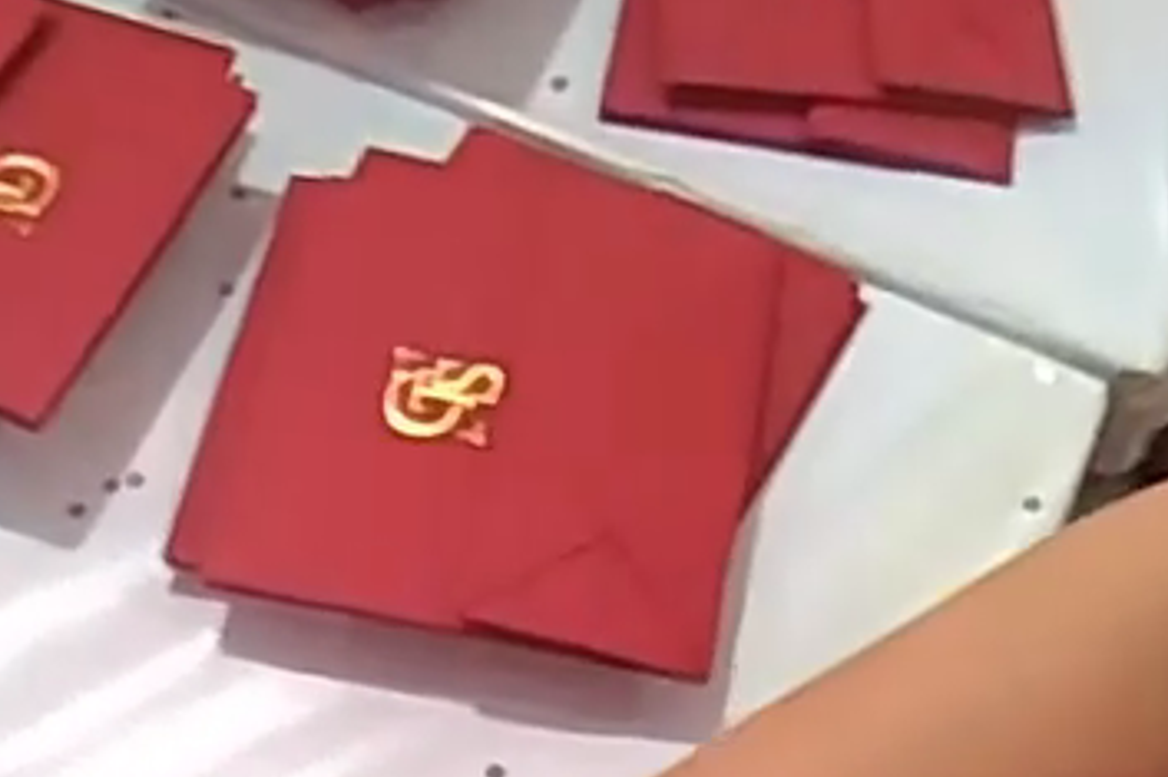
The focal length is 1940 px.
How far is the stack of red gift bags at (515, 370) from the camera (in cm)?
57.0
